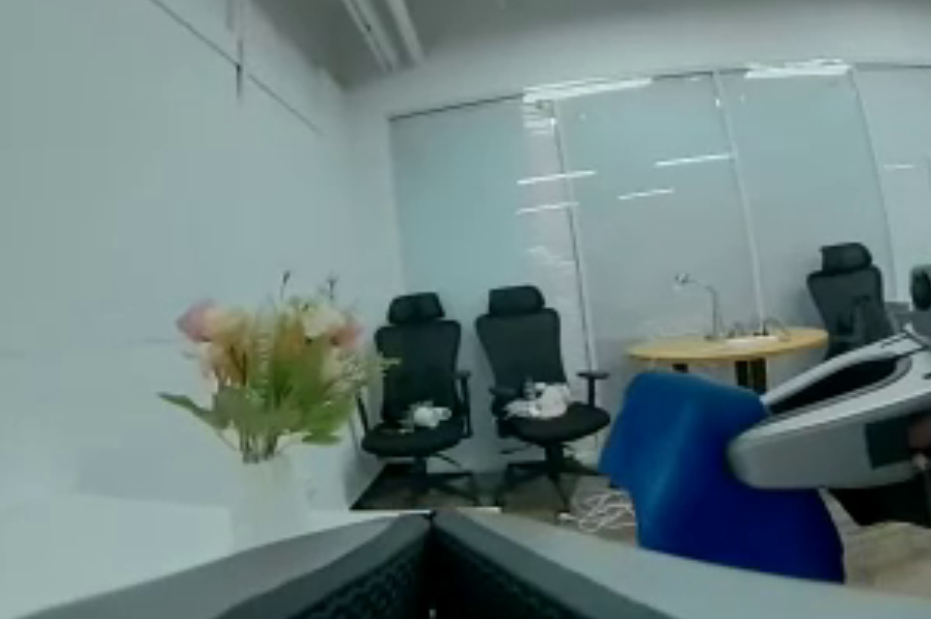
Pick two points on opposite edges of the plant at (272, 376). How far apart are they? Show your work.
Real size ≈ 11.7 cm
Opposite edges: (258, 308), (286, 442)
Apparent size = √((286 − 258)² + (442 − 308)²) = 137 px
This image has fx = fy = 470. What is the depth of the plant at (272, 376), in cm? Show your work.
Depth = focal length × real size / apparent size = 470 × 11.7 / 137 = 40.1 cm
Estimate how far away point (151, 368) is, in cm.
119.5
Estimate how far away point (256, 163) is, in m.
1.89
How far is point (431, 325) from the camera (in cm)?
273.9
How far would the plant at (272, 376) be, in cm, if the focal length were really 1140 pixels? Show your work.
Depth = focal length × real size / apparent size = 1140 × 11.7 / 137 = 97.4 cm
